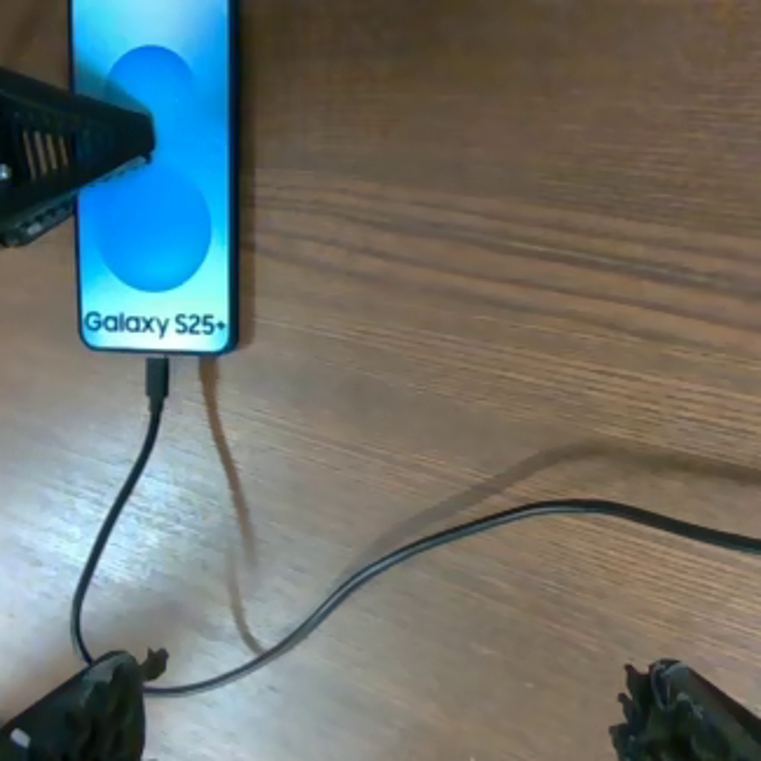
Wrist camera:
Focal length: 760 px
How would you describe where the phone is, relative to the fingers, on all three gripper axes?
left: 105 millimeters, up: 83 millimeters and forward: 302 millimeters
